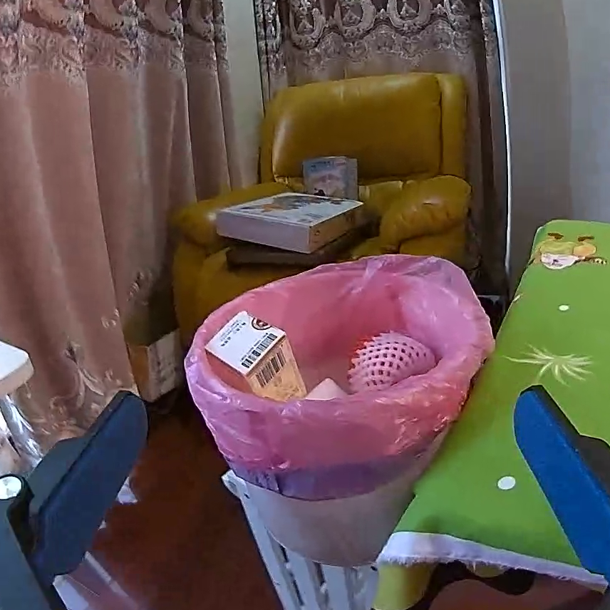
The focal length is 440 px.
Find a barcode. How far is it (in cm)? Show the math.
Position in the image: (255, 353)
Edge pixels: (242, 366), (272, 334)
Size in pixels = √((272 - 242)² + (366 - 334)²) = 44 px
Actual size ≈ 3.6 cm
Distance = focal length · actual size / size in pixels = 440 · 3.6 / 44 = 36.0 cm
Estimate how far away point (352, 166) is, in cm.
149.9
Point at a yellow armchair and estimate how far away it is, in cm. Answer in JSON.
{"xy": [401, 127], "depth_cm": 155.5}
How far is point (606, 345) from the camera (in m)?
0.333
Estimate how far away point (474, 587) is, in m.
0.253
